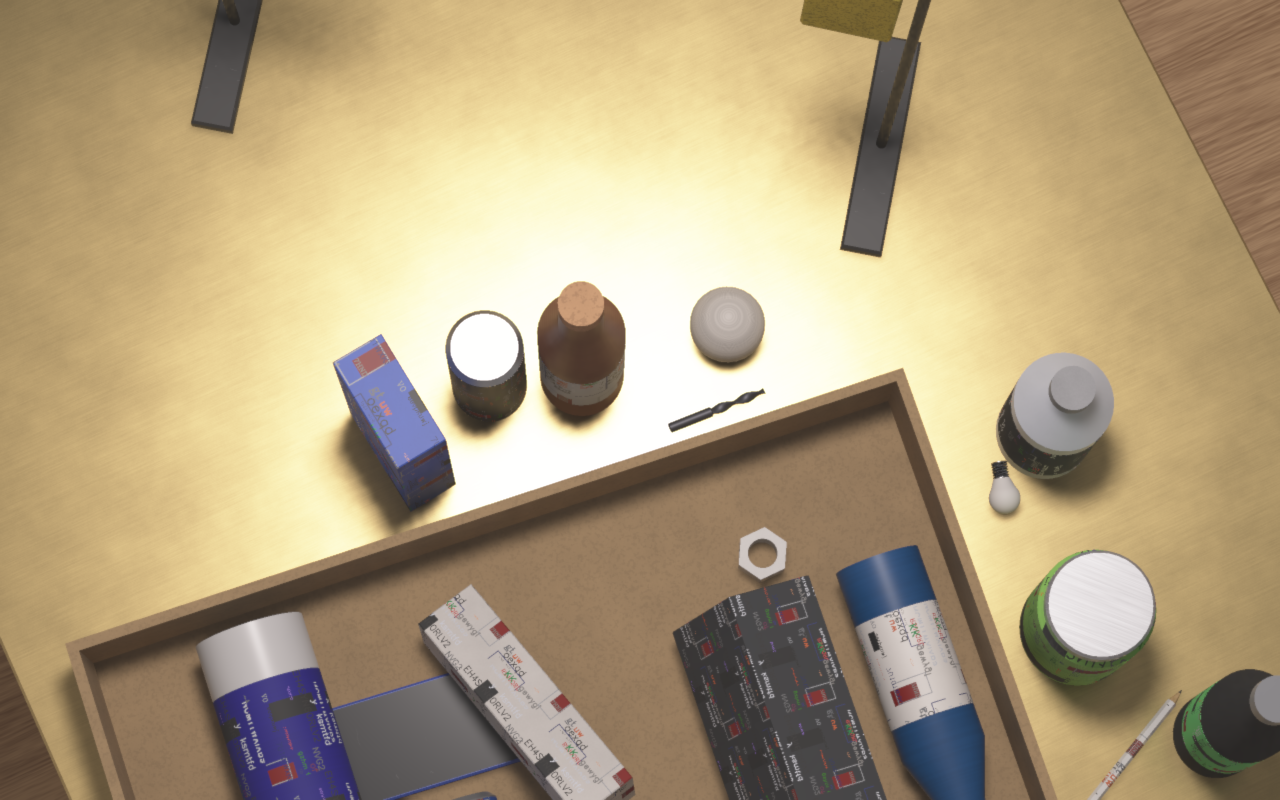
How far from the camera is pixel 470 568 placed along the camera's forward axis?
250.7 cm

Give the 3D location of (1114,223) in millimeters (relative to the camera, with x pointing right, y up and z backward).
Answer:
(339, 126, -2564)

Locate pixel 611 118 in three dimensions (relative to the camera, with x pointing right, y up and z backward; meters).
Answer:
(-0.020, 0.202, -2.573)

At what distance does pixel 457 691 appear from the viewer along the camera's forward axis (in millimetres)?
2482

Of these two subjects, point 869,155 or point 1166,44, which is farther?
point 1166,44

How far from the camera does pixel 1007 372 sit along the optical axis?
254.2cm

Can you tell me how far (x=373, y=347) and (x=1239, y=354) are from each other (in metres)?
0.629

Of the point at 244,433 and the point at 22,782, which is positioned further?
the point at 22,782

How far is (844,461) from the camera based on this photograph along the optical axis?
2525mm

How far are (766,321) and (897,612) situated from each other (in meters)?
0.241

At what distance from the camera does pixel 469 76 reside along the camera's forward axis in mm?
2578

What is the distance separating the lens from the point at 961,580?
2466mm

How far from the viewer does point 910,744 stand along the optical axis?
7.999ft

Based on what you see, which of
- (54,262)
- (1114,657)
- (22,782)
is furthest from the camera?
(22,782)

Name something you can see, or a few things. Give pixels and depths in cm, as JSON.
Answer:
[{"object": "bottle", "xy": [1054, 415], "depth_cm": 239.8}]

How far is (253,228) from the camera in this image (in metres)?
2.555

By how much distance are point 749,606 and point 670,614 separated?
4.76 inches

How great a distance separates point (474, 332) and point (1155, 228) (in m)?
0.510
